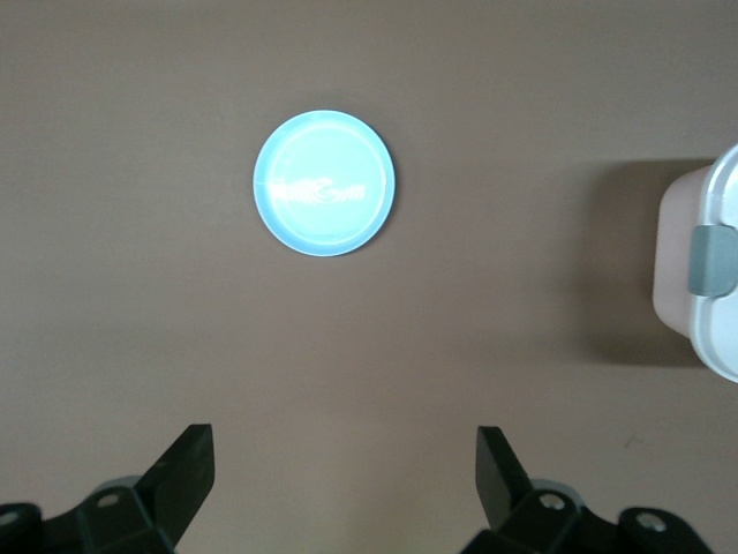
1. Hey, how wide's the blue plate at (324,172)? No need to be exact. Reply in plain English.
Somewhere near 184 millimeters.
